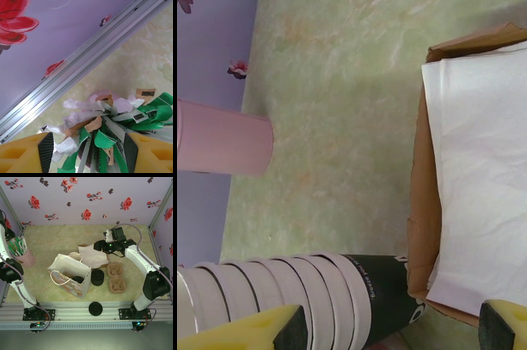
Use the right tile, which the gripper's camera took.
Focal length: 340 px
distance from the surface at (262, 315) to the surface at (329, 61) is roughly forty-three centimetres
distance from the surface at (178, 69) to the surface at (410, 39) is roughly forty-nine centimetres
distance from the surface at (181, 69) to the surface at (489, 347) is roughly seventy-three centimetres
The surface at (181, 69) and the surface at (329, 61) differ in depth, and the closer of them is the surface at (329, 61).
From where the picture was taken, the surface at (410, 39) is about thirty-six centimetres away.
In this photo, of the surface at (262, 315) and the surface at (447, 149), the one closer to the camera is the surface at (262, 315).
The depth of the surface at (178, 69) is sixty-six centimetres.
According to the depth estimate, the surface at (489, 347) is eight centimetres from the camera.
